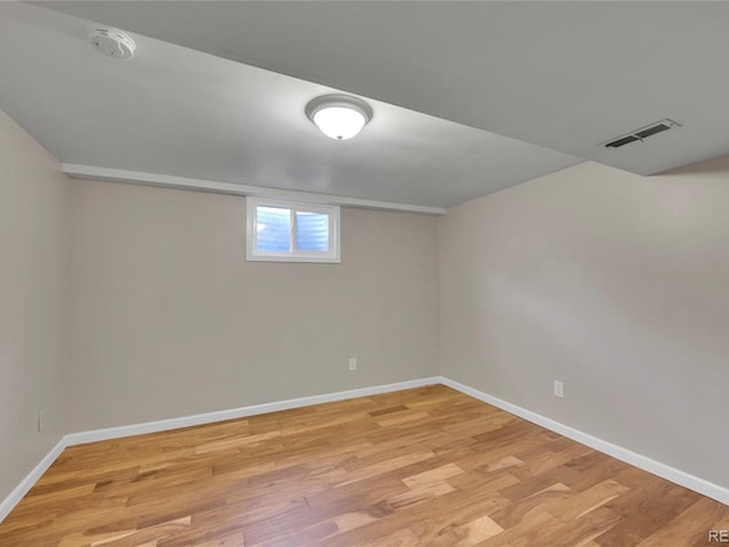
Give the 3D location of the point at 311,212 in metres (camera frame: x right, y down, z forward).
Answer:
(-0.58, -0.68, 3.65)

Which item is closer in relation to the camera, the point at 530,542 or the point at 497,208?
the point at 530,542

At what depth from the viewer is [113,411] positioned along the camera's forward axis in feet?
9.37

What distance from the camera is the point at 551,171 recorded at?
2767 millimetres

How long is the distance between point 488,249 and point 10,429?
12.9ft

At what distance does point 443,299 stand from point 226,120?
316 cm

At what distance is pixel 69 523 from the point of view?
1.84 meters

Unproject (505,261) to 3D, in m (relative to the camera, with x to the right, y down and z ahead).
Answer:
(1.48, -0.13, 3.29)

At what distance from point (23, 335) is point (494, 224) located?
389cm

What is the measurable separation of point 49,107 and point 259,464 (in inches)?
99.1

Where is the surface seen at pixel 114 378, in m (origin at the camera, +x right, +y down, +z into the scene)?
(-2.11, 0.89, 2.87)

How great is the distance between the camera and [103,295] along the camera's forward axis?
2.86 metres

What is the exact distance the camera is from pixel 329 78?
47.5 inches

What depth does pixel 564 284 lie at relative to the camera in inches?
107

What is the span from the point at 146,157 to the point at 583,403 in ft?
12.9

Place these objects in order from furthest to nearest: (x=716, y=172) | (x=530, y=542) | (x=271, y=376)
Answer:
(x=271, y=376)
(x=716, y=172)
(x=530, y=542)

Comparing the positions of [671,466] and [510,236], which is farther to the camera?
[510,236]

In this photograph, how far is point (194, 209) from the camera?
10.4ft

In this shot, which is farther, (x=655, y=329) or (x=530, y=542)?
(x=655, y=329)

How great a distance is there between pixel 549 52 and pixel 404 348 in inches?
135

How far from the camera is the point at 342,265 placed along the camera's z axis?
3.73 meters

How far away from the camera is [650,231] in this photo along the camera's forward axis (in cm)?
216

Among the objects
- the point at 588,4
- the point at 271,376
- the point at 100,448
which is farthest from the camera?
the point at 271,376
